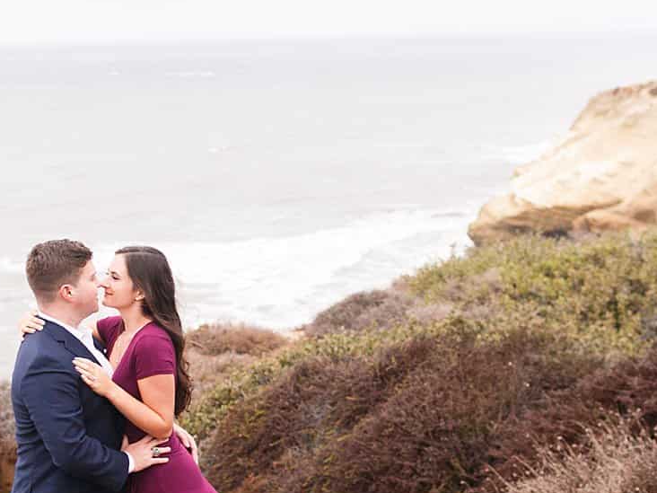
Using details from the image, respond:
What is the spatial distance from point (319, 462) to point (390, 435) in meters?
0.65

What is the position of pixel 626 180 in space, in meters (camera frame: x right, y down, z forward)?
(6.76, -1.49, 24.13)

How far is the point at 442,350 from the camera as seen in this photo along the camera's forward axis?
9.26m

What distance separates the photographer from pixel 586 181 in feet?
81.7

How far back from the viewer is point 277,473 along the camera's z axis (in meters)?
8.77

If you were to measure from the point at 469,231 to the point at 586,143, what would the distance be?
3.89m

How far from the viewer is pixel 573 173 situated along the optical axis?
25.5 metres

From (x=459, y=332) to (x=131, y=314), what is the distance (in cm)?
563

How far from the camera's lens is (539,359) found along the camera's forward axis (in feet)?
29.3

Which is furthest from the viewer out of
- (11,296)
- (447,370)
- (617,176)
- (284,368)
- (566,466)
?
(11,296)

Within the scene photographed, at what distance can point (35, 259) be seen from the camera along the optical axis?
4.48 m

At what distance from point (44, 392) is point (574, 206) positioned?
70.4 feet

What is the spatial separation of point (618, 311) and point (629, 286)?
1.94 ft

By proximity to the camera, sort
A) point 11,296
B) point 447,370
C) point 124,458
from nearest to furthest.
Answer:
point 124,458 < point 447,370 < point 11,296

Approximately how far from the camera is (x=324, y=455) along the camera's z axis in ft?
26.6

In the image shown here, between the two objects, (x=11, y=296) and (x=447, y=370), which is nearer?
(x=447, y=370)

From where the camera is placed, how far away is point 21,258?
36.4 meters

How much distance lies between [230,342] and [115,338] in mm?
10824

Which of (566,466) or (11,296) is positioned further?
(11,296)

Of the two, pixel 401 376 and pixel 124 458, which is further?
pixel 401 376

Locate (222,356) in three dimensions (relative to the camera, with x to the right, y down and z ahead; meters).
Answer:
(-1.53, 1.57, 14.32)

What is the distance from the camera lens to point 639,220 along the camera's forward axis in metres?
23.1

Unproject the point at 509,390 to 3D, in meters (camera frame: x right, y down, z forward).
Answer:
(1.45, 1.17, 8.32)
